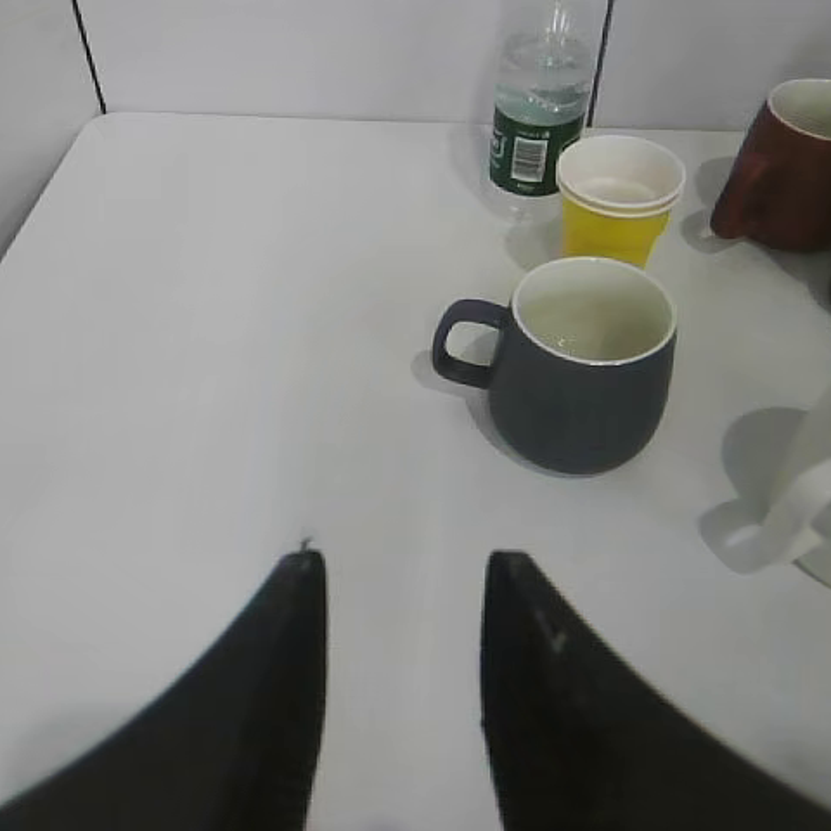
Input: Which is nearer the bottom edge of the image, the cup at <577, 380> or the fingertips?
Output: The fingertips
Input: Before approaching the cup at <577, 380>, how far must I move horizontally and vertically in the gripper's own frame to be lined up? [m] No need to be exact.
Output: Right: 0.09 m, then down: 0.06 m
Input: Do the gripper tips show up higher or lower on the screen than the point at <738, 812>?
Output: Higher
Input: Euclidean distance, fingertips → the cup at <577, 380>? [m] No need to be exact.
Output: 0.29 m
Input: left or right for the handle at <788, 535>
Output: Right
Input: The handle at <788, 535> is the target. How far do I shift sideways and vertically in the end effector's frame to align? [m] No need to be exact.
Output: Right: 0.17 m, then down: 0.12 m
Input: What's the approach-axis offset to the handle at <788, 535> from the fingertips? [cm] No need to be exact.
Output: 23 cm
